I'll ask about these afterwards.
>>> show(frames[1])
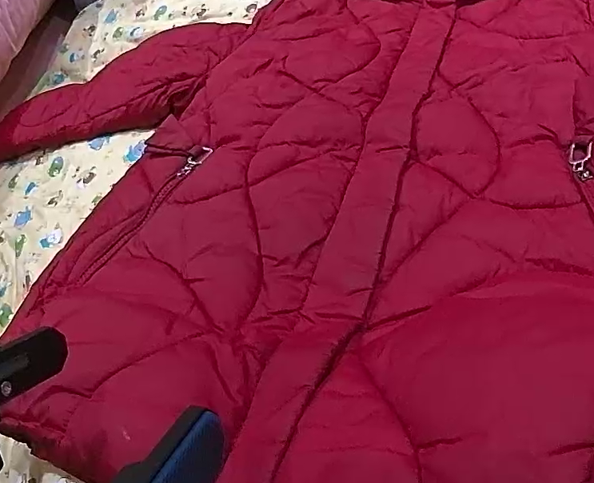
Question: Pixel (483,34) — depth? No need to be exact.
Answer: 15 inches

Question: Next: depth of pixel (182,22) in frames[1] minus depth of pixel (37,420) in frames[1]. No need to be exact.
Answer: 17 inches

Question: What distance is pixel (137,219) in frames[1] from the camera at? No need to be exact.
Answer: 14 inches

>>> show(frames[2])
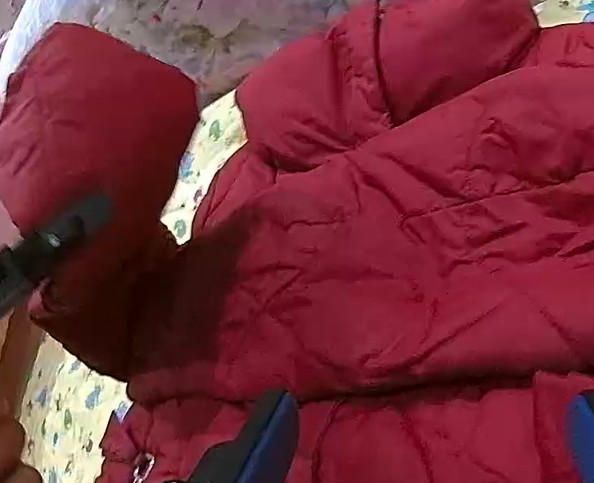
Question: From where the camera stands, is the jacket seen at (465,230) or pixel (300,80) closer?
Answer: the jacket seen at (465,230)

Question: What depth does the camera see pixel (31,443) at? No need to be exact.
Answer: 23 inches

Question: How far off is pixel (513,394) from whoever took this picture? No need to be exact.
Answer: 7 inches

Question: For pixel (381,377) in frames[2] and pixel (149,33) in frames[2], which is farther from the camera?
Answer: pixel (149,33) in frames[2]

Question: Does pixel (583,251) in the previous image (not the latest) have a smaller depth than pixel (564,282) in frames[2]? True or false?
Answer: false

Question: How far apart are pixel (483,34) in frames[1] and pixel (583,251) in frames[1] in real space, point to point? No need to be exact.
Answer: 10 inches

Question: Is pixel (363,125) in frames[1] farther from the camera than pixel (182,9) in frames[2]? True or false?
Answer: false

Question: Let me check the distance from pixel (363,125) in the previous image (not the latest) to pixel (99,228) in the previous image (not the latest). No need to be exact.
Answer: 8 inches

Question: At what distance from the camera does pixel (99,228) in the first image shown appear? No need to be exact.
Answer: 14 inches

